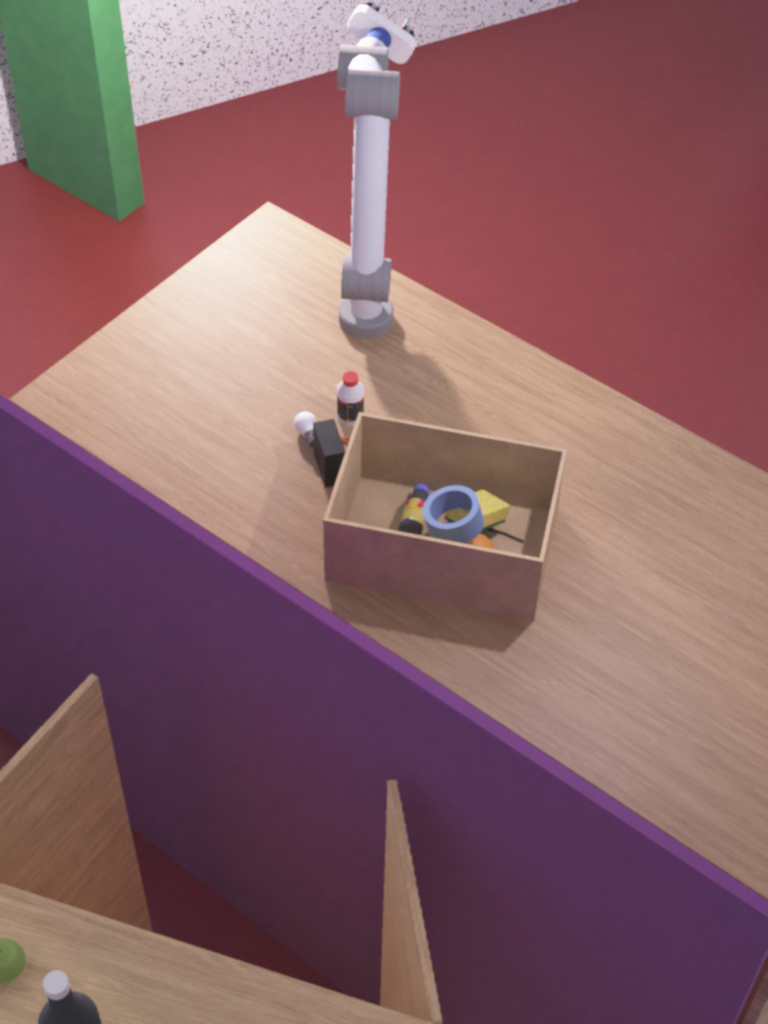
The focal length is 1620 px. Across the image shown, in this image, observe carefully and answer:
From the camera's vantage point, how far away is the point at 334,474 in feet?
9.904

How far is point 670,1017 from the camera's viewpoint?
2.429 m

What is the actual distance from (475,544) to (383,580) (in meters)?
0.174

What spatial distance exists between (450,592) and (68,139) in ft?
8.085

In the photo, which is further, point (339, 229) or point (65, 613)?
point (339, 229)

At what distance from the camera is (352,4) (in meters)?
5.169

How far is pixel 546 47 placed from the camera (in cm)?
542.2

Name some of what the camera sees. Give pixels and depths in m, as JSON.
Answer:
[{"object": "bulb", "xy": [305, 426], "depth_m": 3.092}]

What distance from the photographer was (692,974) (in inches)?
90.56

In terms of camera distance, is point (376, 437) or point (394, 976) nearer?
point (394, 976)

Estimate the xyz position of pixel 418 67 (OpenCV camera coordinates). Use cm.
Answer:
(11.3, -146.1, 534.0)

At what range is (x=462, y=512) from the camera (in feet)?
9.437

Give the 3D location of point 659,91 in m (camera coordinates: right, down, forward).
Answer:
(0.895, -1.366, 5.276)

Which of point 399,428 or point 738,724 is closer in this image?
point 738,724

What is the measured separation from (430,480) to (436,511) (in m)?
0.171

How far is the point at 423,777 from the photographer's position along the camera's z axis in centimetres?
246.3

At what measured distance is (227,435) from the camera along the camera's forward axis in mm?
3123

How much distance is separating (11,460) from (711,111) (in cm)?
323.1
